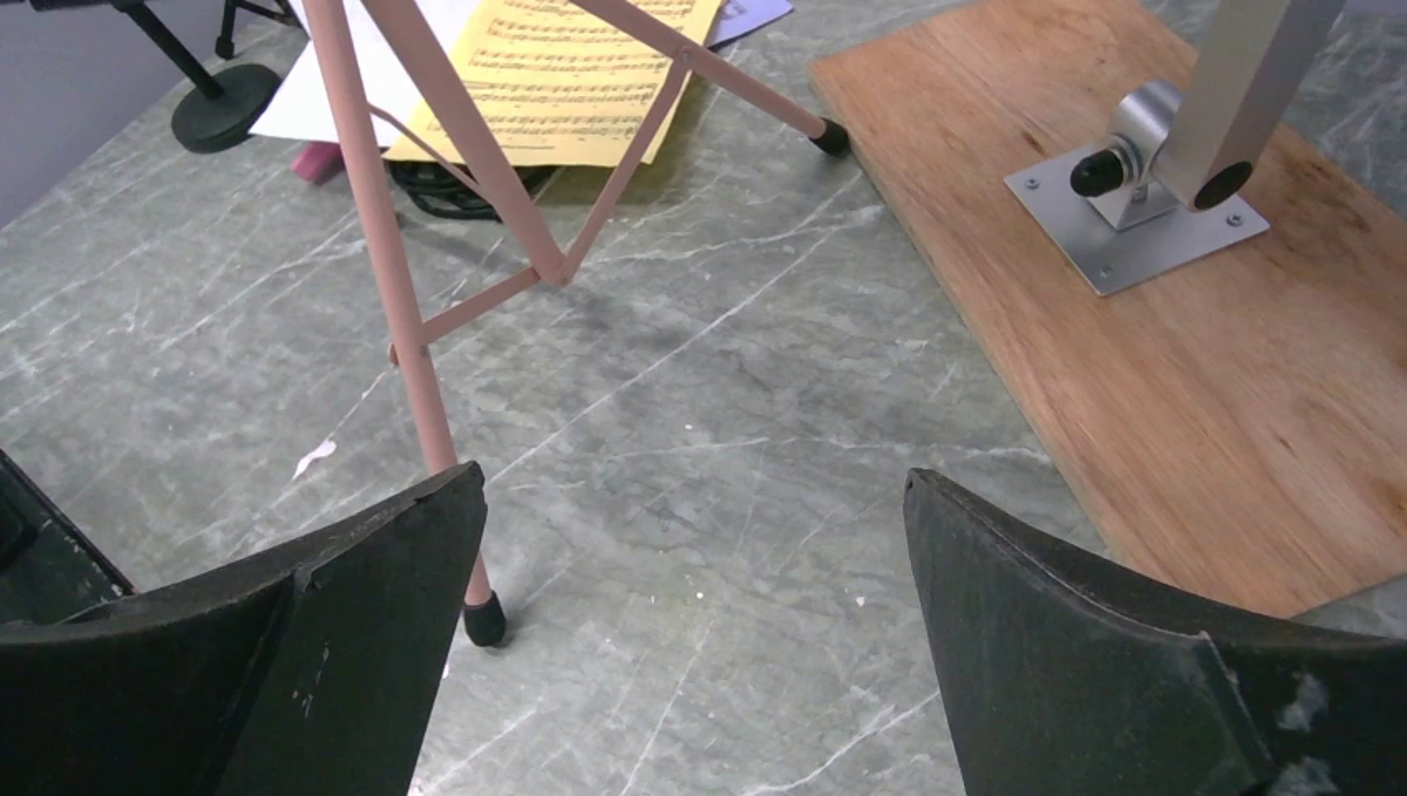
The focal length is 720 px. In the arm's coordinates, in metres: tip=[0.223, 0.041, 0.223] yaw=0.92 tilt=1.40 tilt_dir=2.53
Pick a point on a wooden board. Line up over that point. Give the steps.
Wooden board: pixel (1208, 388)
Where the gripper would land: (807, 667)
Gap right in the picture ≈ 0.203 m
Gap up in the picture ≈ 0.119 m
Picture right, in the arm's axes = (cos(yaw), sin(yaw)) = (cos(0.92), sin(0.92)) = (0.606, 0.796)
Picture up, in the arm's axes = (-sin(yaw), cos(yaw)) = (-0.796, 0.606)
Move = gap right × picture right + gap up × picture up = 0.203 × (0.606, 0.796) + 0.119 × (-0.796, 0.606) = (0.028, 0.234) m
New position = tip + move = (0.223, 0.041) + (0.028, 0.234) = (0.251, 0.275) m
Distance to move = √(0.028² + 0.234²) = 0.236 m
Already lined up (within 0.02 m)? 0.236 ≥ 0.02, so no
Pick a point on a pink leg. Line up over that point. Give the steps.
Pink leg: pixel (384, 216)
Where the gripper would land: (807, 667)
Gap right in the picture ≈ -0.139 m
Gap up in the picture ≈ 0.144 m
Picture right, in the arm's axes = (cos(yaw), sin(yaw)) = (cos(0.92), sin(0.92)) = (0.606, 0.796)
Picture up, in the arm's axes = (-sin(yaw), cos(yaw)) = (-0.796, 0.606)
Move = gap right × picture right + gap up × picture up = -0.139 × (0.606, 0.796) + 0.144 × (-0.796, 0.606) = (-0.199, -0.023) m
New position = tip + move = (0.223, 0.041) + (-0.199, -0.023) = (0.024, 0.018) m
Distance to move = √((-0.199)² + (-0.023)²) = 0.200 m
Already lined up (within 0.02 m)? 0.200 ≥ 0.02, so no
